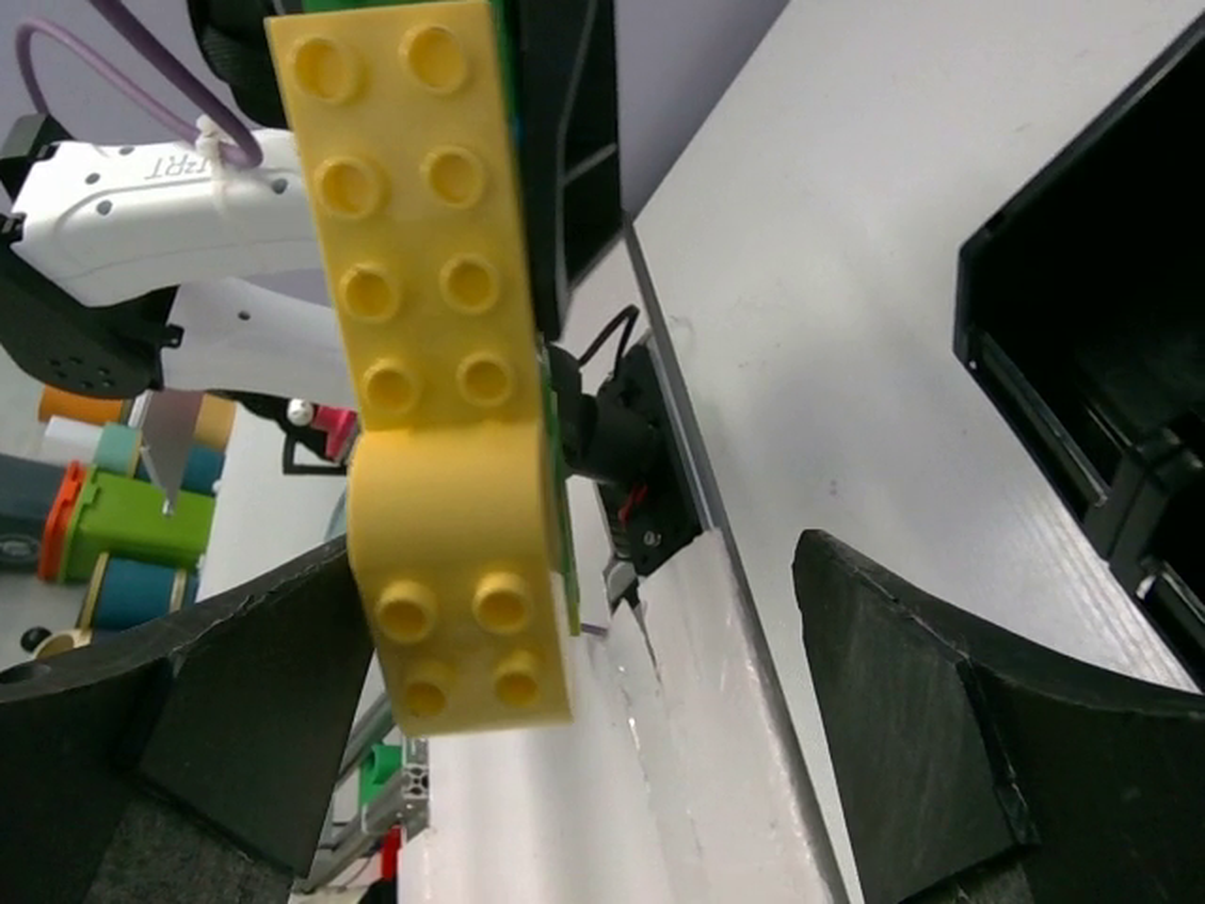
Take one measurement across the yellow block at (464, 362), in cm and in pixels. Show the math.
True size: about 3.0 cm
Endpoints: (353, 379), (535, 352)
Size in pixels = sqrt((535 - 353)^2 + (379 - 352)^2) = 184 px
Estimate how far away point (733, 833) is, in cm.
42.0
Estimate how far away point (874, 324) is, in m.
0.433
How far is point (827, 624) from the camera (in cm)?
12.4
